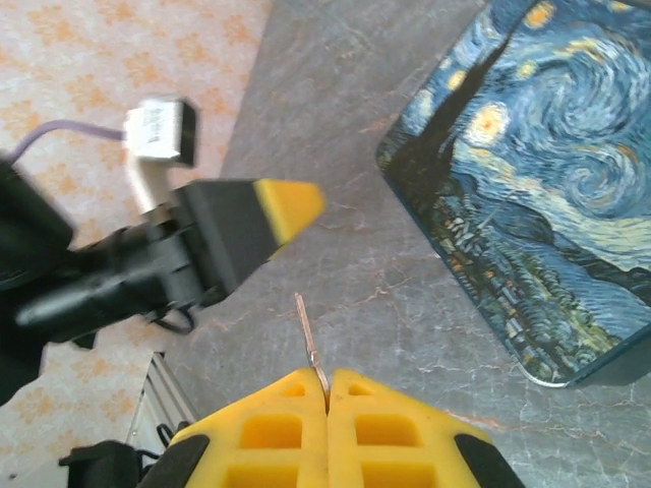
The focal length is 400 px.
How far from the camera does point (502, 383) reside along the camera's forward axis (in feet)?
0.765

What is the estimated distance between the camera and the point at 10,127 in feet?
1.838

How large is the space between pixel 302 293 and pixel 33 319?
0.229 m

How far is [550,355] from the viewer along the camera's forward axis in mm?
150

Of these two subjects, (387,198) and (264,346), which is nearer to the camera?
(387,198)

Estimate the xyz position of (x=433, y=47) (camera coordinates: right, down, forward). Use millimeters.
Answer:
(92, -171, 349)

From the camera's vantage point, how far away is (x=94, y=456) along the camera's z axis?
39.5 cm

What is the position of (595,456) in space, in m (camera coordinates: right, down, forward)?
(0.129, 0.105, 0.191)

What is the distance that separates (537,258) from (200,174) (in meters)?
0.660

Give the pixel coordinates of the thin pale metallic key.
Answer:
[307,336]

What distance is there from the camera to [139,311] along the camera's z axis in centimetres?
25.6

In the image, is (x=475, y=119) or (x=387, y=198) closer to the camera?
(x=475, y=119)

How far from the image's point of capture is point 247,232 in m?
0.201

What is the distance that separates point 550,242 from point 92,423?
31.04 inches

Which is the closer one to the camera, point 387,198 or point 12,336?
point 12,336

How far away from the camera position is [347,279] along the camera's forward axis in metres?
0.364

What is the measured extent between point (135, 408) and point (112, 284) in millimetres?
599

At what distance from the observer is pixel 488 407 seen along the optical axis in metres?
0.237
